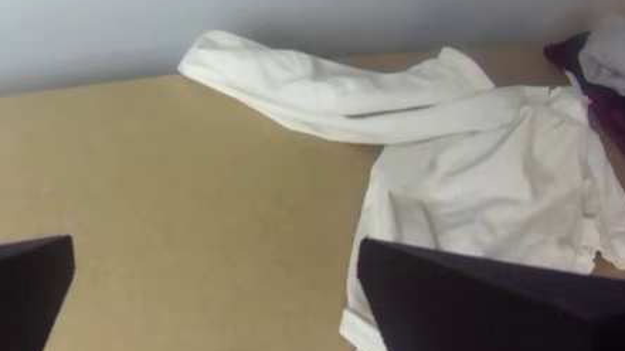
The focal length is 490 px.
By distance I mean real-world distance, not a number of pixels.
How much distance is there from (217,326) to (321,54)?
517 millimetres

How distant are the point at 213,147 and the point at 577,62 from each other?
60.7 centimetres

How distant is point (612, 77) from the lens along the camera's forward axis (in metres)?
0.627

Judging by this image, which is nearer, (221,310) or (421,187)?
(221,310)

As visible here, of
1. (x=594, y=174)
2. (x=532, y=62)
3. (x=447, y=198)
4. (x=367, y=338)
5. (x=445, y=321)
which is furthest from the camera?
(x=532, y=62)

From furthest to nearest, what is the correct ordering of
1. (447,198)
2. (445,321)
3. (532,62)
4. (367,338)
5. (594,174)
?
(532,62) → (594,174) → (447,198) → (367,338) → (445,321)

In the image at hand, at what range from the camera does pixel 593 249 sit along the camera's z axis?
0.434 m

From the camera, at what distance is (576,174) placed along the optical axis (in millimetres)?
469

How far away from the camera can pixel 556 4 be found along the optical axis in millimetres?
953

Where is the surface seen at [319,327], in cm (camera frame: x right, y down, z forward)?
(0.8, 11.0, 34.4)

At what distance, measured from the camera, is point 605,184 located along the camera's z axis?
502mm

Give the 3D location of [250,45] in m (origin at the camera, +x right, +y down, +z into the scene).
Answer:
(-0.063, -0.135, 0.493)

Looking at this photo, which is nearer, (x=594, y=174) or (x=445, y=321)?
(x=445, y=321)

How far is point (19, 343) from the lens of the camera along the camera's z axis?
0.074 m

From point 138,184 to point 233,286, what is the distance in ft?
0.405

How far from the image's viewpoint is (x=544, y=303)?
0.059 meters

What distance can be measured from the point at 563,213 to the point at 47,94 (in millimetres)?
531

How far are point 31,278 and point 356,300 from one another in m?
0.305

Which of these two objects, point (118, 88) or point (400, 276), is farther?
point (118, 88)

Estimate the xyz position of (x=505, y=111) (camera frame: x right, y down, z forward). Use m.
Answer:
(0.201, -0.061, 0.475)

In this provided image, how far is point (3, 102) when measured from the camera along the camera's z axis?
0.422m

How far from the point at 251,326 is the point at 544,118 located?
37.6cm

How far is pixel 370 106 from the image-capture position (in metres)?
0.459
